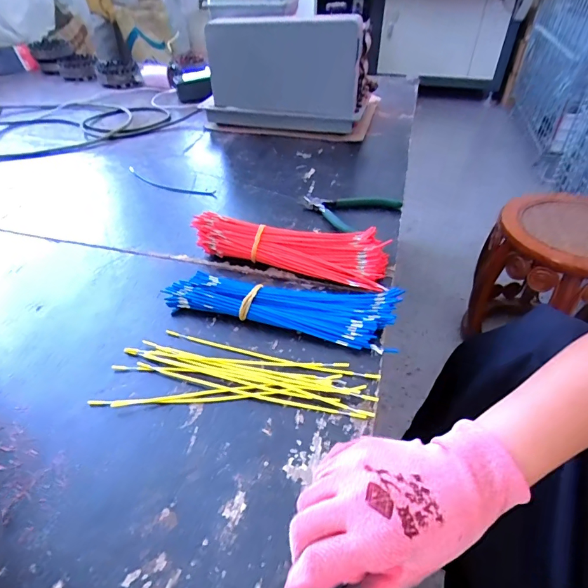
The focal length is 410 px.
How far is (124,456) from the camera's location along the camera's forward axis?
0.347m

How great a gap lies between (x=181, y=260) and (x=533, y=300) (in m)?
1.058

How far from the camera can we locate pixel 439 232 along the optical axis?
5.351 feet

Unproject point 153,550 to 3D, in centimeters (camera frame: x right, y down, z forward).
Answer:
(-10.1, 18.5, 29.3)

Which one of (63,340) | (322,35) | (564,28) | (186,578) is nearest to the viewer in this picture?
(186,578)

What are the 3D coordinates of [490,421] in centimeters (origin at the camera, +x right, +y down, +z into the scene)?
(13.1, 8.5, 27.0)

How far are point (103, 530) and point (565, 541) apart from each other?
41.2 centimetres

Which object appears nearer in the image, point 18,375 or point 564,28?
point 18,375

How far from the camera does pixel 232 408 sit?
0.376 meters

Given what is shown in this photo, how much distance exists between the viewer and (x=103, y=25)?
1824 mm

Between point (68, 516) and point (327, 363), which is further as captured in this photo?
point (327, 363)

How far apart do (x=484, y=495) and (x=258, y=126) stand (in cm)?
79.4

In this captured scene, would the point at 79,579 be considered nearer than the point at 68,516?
Yes

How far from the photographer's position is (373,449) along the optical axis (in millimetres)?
251

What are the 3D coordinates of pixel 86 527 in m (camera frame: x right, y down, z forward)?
(-0.157, 0.176, 0.307)

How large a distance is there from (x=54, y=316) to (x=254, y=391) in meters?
0.259

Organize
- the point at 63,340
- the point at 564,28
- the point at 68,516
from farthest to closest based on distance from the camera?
the point at 564,28
the point at 63,340
the point at 68,516

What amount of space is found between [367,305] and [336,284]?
0.057 metres

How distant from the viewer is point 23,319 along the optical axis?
1.530 ft

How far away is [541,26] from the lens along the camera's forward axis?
1778mm

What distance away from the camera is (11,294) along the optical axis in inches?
19.61

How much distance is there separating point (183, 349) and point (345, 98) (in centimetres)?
65.8

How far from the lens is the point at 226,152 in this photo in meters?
0.800
